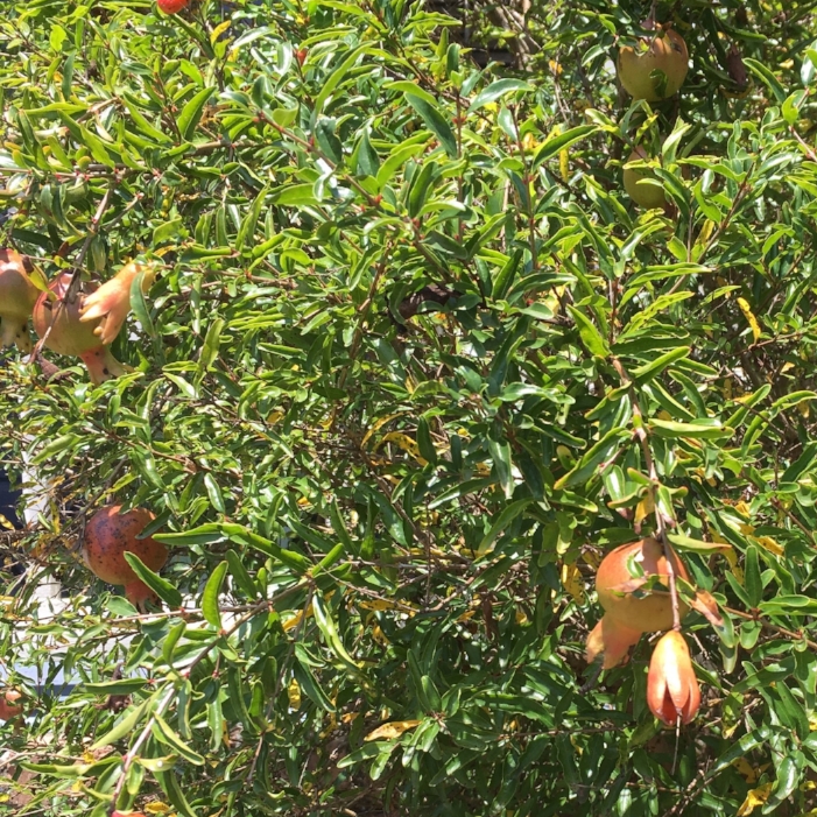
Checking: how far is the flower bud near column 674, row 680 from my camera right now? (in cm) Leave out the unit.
90
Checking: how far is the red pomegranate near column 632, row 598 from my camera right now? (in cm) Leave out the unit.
93
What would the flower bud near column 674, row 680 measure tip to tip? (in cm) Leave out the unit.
5
